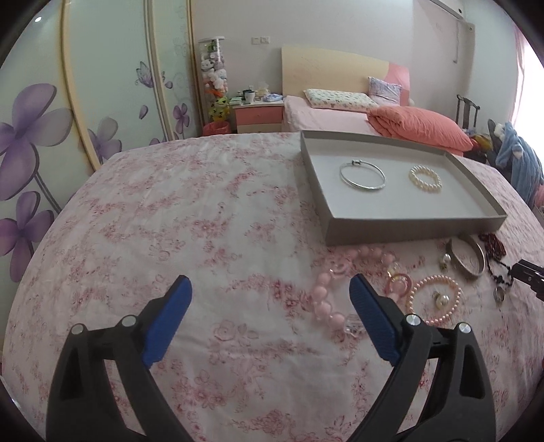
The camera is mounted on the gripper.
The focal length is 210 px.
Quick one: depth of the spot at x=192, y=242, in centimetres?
19.5 cm
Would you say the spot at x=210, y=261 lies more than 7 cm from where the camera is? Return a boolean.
true
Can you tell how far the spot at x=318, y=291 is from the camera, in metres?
0.150 m
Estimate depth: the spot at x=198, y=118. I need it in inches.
75.4 in
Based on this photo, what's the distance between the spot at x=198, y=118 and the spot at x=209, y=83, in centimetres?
41.3 cm
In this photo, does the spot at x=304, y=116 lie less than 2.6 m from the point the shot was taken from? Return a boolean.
true
